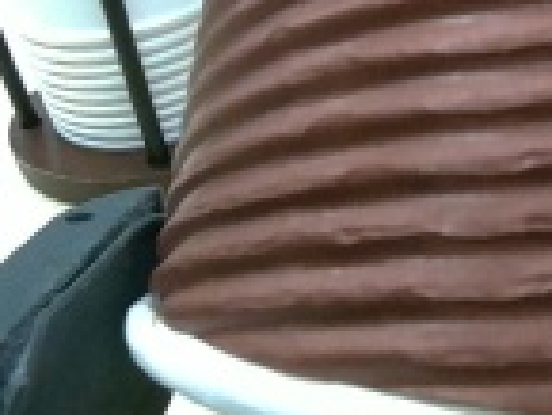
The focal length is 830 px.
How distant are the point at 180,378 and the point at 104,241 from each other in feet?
0.071

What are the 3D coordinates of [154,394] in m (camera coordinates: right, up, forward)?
(-0.013, -0.020, 0.097)

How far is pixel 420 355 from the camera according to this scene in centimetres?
5.9

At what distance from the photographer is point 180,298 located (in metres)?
0.077

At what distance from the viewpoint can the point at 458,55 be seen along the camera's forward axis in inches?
2.32

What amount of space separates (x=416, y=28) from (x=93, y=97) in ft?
0.789

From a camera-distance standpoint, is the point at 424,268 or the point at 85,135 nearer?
the point at 424,268

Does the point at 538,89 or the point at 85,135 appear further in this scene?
the point at 85,135

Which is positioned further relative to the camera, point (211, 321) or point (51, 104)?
point (51, 104)

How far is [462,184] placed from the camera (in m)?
0.059

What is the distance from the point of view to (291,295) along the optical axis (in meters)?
0.065

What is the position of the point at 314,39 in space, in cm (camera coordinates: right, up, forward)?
(0.3, 1.4, 6.7)

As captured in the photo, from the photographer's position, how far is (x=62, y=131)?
313mm

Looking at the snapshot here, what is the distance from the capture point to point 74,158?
305mm

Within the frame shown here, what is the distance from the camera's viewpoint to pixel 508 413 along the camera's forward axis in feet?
0.187

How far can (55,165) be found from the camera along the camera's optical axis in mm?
303

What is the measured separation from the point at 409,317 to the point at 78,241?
0.138ft

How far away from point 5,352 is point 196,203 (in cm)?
1.9

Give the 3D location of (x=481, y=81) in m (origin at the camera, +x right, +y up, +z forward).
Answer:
(0.015, 0.009, 0.059)

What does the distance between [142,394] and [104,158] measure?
21.4 centimetres
